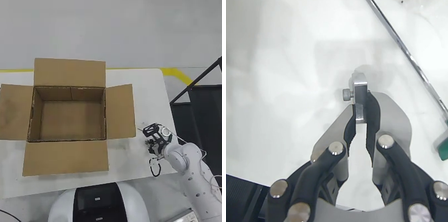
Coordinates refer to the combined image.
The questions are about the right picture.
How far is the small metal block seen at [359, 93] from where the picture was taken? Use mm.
121 mm
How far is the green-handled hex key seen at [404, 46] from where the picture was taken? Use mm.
120 mm
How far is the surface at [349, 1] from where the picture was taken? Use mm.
115 mm
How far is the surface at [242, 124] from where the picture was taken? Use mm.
181 mm
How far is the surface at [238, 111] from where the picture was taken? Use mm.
174 mm
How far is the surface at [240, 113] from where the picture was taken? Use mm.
175 mm
